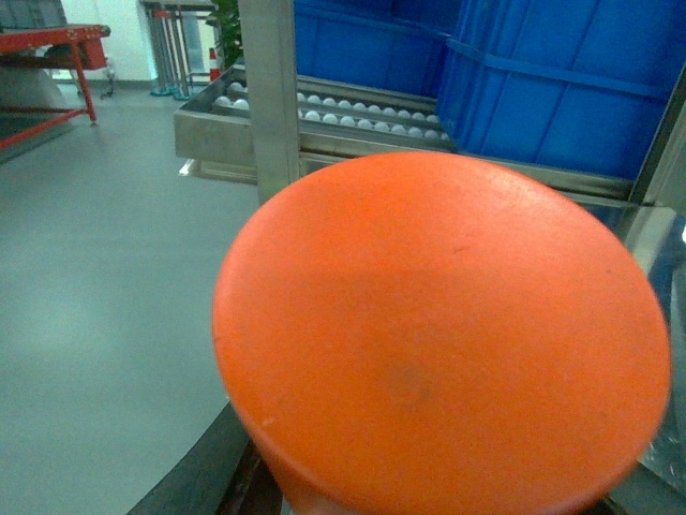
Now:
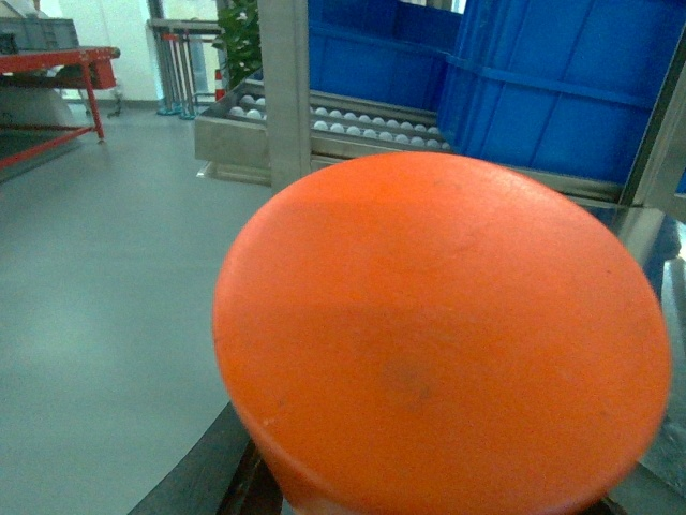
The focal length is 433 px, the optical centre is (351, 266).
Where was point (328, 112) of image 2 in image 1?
[321, 99]
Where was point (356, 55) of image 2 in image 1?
[351, 37]
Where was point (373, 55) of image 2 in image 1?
[369, 37]
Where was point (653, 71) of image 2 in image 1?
[669, 58]
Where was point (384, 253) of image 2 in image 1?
moved
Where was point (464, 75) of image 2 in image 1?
[465, 62]
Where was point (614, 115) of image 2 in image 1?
[625, 105]
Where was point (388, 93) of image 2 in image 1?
[385, 78]
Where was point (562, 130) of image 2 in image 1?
[569, 122]
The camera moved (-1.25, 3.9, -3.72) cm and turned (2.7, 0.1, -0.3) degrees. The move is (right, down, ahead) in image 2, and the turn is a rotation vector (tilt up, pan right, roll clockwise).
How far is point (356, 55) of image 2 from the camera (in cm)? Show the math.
In image 1: (351, 37)
Lens distortion: small
With the camera's turn undone = (351, 37) rotated by (-2.7, -0.1, 0.3) degrees = (351, 62)
Shift in y = 62 − 55 = 7 px, too small to triangulate
Depth by eye ≈ 112.2 cm
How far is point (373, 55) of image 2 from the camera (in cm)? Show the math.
In image 1: (369, 37)
Lens distortion: small
With the camera's turn undone = (369, 37) rotated by (-2.7, -0.1, 0.3) degrees = (369, 63)
Shift in y = 63 − 55 = 8 px, too small to triangulate
Depth by eye ≈ 112.4 cm
